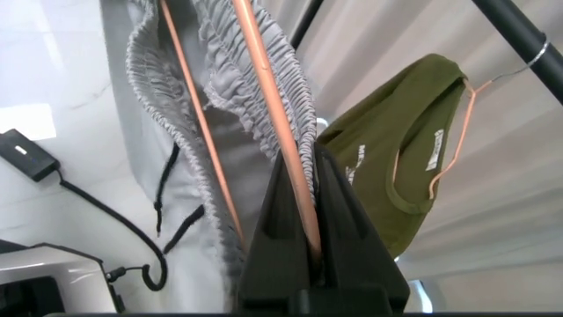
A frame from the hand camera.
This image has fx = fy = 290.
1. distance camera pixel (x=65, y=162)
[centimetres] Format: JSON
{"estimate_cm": 108.9}
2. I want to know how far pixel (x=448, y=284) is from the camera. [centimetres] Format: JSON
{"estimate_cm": 122.0}
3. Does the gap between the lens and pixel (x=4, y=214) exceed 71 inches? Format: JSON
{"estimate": false}
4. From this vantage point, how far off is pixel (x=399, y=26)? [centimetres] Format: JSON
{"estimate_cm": 115.0}
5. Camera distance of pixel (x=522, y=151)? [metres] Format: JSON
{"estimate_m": 0.891}
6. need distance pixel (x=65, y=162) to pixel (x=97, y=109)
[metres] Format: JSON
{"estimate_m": 0.276}
